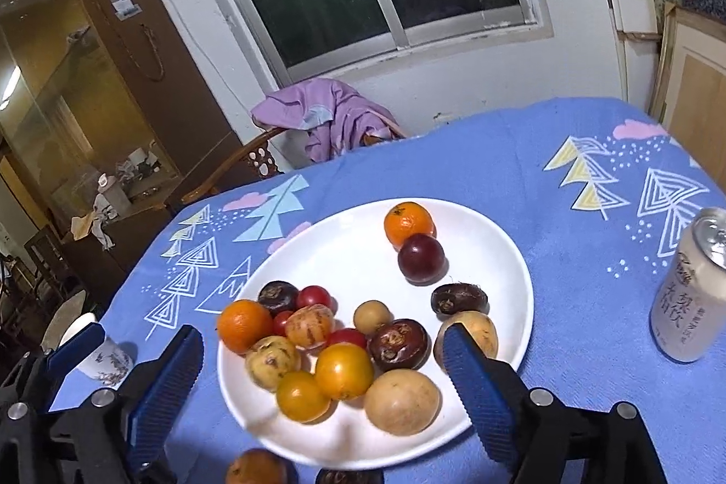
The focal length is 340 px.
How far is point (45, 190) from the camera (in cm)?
146.8
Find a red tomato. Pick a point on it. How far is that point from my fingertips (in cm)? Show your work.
Where the fingertips would meet: pixel (327, 330), depth: about 12.9 cm
Red tomato: pixel (311, 294), depth: about 28.6 cm
Forward = object depth - fingertip depth = 28.6 - 12.9 = 15.7 cm
Right of the fingertips: about -1.2 cm
Down from the fingertips: about 1.3 cm
Straight-line distance = sqrt(forward^2 + right^2 + down^2) = sqrt(15.7^2 + (-1.2)^2 + 1.3^2) = 15.8 cm
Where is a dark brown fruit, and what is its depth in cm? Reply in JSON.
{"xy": [451, 299], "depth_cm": 21.4}
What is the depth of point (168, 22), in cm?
108.8
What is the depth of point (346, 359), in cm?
19.9
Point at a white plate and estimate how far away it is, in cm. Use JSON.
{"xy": [344, 255], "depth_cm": 34.5}
